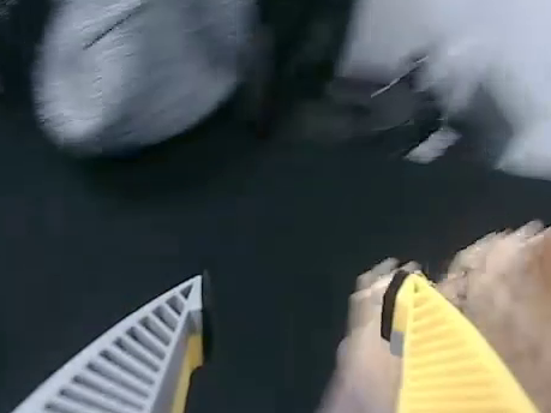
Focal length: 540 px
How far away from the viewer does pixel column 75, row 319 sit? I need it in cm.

38.0 cm

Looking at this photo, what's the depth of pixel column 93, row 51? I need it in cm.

46.6 cm

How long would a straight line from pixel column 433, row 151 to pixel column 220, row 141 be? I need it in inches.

8.9 in

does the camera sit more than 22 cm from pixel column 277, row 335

Yes

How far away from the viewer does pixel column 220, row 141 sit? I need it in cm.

53.6 cm

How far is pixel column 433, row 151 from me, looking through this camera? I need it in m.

0.578 m

